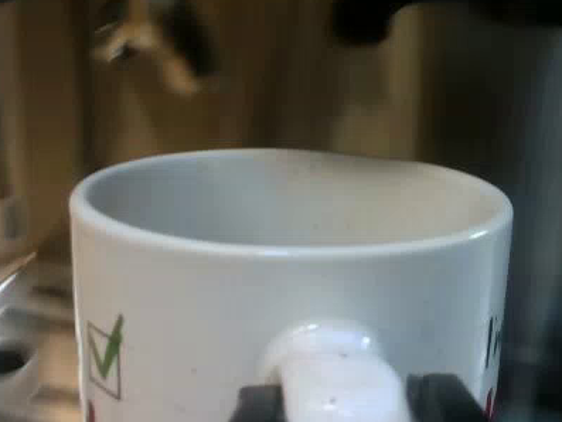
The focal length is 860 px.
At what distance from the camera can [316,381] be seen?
0.105 m

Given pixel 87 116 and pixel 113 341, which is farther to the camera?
pixel 87 116

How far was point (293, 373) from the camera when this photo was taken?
0.356ft

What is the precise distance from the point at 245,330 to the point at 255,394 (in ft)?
0.069

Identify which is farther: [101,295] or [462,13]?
[462,13]

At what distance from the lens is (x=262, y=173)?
0.639ft

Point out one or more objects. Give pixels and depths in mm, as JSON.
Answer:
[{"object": "blurred metal fitting", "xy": [149, 17], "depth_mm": 227}]

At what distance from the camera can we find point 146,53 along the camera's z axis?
236 millimetres

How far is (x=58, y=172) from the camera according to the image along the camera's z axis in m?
0.321

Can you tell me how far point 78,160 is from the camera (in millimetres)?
316

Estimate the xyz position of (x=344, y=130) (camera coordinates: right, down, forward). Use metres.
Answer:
(0.020, -0.025, 0.275)

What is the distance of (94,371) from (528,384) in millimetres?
175

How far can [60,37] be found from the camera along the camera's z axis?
0.977 feet

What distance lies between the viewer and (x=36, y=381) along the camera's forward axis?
285 millimetres

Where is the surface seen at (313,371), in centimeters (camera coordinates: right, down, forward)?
(0.4, 2.0, 10.7)

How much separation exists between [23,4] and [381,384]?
23.2 cm

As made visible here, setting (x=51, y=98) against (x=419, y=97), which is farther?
(x=51, y=98)
